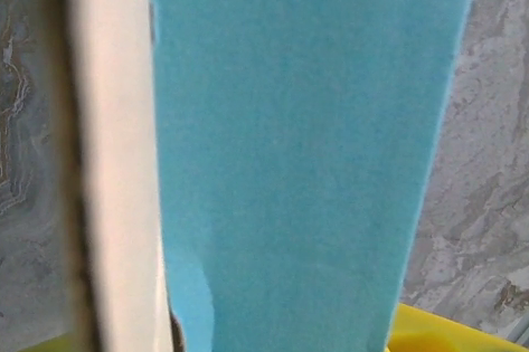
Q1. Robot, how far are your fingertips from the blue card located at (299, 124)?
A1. 5.7 centimeters

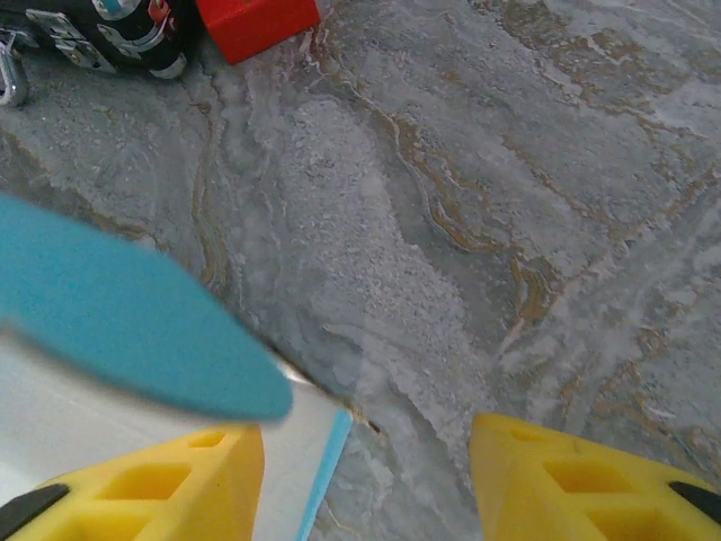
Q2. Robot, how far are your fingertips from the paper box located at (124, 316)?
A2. 17.5 centimeters

